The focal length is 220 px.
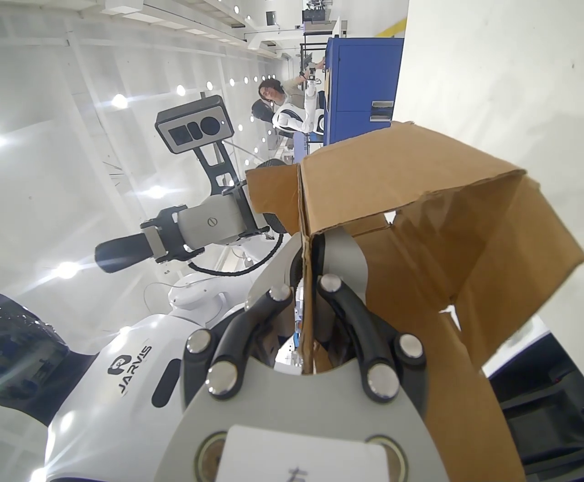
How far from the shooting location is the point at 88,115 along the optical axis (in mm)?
2924

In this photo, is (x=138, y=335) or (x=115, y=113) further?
(x=115, y=113)

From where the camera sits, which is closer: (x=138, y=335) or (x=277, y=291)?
(x=277, y=291)

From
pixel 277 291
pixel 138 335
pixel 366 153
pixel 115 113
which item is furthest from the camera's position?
pixel 115 113

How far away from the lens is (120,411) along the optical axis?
0.871 ft

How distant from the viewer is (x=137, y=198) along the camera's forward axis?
3749mm

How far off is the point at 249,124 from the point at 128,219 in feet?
15.125

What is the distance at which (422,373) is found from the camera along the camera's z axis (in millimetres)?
61

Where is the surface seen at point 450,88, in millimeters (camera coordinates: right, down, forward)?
(235, -214, 317)

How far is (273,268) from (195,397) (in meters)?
0.055

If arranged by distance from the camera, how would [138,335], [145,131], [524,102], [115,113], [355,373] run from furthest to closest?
[145,131] → [115,113] → [138,335] → [524,102] → [355,373]

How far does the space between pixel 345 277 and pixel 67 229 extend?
4113 mm

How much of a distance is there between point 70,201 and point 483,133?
417.5 cm

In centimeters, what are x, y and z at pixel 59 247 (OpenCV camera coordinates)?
(-313.1, 22.3, 269.8)

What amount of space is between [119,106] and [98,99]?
0.326 metres

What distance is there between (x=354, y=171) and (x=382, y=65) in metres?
1.146

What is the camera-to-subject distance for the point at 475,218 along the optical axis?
111 mm

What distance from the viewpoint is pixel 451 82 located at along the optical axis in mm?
315

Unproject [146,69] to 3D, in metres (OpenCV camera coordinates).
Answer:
(-2.650, -2.884, 3.685)

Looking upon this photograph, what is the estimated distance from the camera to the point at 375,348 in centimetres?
6.2

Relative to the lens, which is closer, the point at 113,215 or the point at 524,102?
the point at 524,102

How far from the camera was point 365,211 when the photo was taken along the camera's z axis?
0.086 m

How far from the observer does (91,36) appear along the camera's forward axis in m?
2.774
